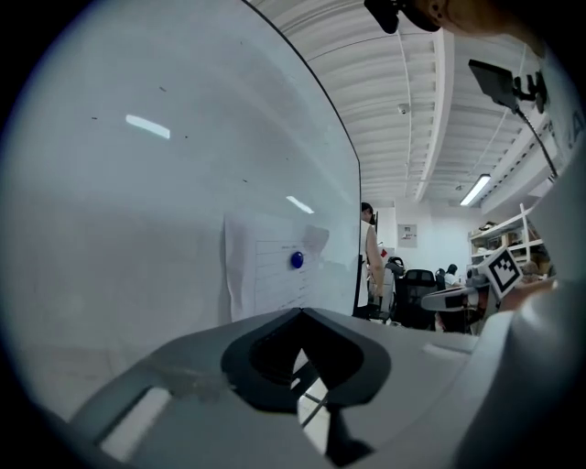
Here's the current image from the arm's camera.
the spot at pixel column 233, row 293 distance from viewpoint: 14.0 cm.
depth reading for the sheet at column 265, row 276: 17.8 cm.
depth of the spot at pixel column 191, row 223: 10.9 cm.
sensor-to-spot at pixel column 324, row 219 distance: 33.2 cm.
